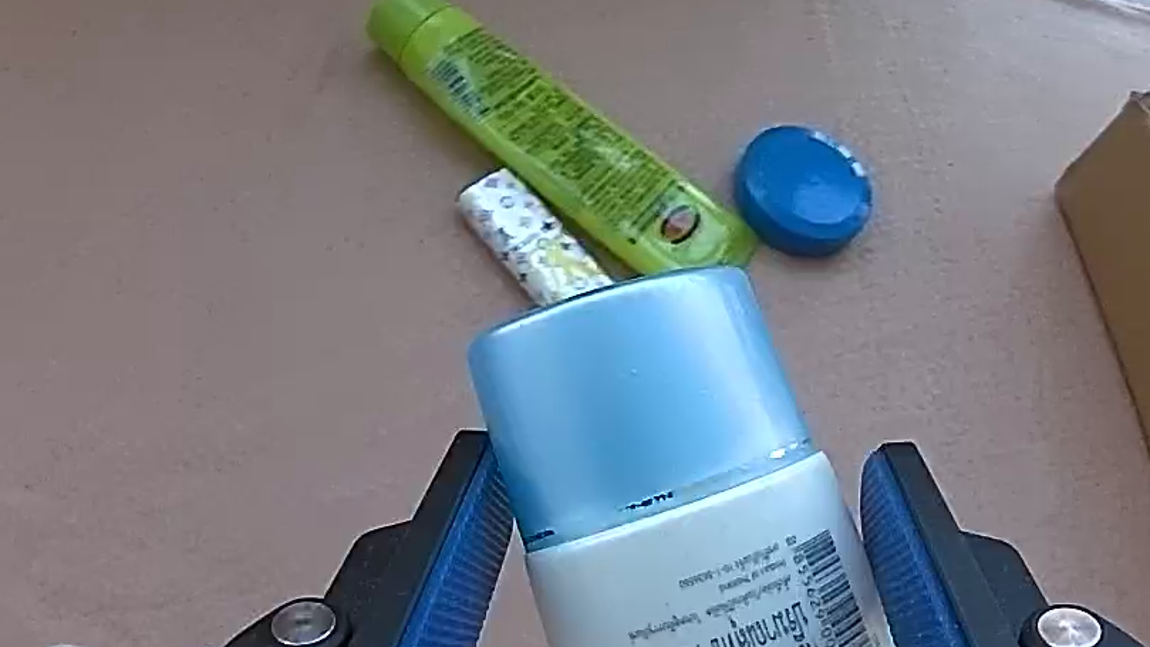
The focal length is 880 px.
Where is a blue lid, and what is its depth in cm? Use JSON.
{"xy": [630, 400], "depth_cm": 9.9}
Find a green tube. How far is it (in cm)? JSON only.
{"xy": [576, 157], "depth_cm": 28.4}
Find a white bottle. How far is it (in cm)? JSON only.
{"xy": [694, 555], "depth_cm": 9.3}
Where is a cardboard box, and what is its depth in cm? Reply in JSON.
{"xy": [1127, 208], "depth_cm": 30.9}
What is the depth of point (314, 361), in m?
0.234
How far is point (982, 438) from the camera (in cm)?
27.9
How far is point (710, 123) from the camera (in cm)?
32.3
